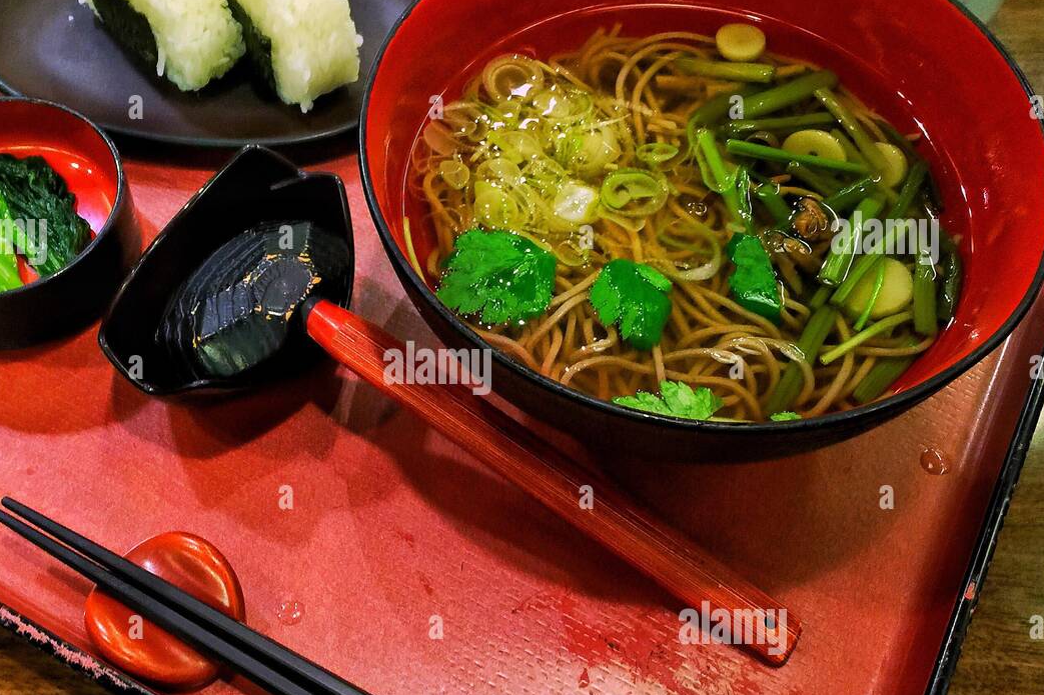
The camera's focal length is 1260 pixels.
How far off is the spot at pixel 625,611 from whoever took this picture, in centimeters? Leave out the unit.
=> 32.2
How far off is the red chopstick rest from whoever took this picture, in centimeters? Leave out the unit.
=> 31.3
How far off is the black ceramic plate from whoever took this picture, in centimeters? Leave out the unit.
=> 42.2
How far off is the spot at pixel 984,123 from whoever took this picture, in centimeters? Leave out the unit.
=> 32.2
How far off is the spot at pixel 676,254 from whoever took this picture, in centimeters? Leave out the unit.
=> 34.1
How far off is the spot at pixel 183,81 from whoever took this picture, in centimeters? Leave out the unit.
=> 41.3
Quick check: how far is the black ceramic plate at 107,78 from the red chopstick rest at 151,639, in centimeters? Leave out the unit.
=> 20.5
